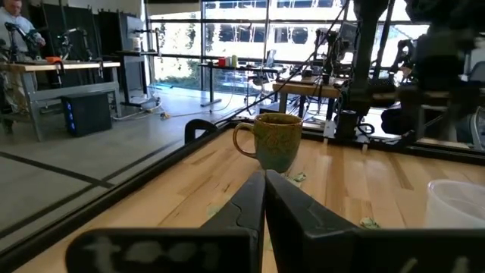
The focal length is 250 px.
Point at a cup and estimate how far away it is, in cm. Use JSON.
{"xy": [276, 127], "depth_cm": 49.1}
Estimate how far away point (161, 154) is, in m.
2.82
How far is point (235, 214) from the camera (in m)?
0.07
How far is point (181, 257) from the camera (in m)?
0.04
